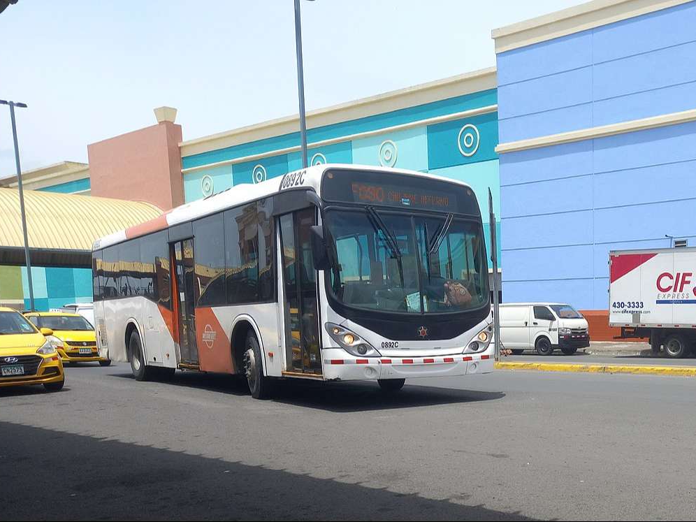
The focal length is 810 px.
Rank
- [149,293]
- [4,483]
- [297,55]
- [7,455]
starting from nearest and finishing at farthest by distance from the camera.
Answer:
1. [4,483]
2. [7,455]
3. [149,293]
4. [297,55]

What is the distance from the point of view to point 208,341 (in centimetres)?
1386

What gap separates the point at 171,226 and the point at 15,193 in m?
32.8

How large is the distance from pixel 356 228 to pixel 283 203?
1.36 metres

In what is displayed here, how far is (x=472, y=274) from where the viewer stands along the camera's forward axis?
11.8m

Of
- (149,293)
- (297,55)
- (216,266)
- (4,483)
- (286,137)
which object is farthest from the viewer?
(286,137)

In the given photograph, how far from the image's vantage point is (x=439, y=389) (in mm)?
13719

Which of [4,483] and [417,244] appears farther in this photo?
[417,244]

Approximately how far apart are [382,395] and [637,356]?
13.9 metres

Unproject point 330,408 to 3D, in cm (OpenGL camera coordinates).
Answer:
(-24, -208, -1141)

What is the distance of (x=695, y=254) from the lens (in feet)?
74.6

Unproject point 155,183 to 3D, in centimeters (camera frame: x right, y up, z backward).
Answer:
(-1116, 450, -4694)

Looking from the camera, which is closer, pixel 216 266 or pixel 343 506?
pixel 343 506

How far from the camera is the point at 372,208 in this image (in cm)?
1125

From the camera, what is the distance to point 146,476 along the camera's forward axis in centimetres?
698

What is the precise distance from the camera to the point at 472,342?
1166 cm

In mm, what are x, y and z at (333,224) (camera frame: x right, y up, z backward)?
(-193, 489, -10891)

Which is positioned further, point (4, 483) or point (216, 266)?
point (216, 266)

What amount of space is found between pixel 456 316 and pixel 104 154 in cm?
4323

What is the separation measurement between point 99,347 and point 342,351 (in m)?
10.8

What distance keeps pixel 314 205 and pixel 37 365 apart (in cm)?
610

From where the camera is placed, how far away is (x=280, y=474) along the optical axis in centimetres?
693

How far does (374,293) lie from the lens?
1091 centimetres
